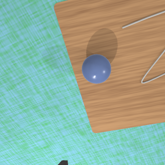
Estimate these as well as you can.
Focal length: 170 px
Operator: What distance is the ball from the robot's fingertips?
Robot: 260 millimeters
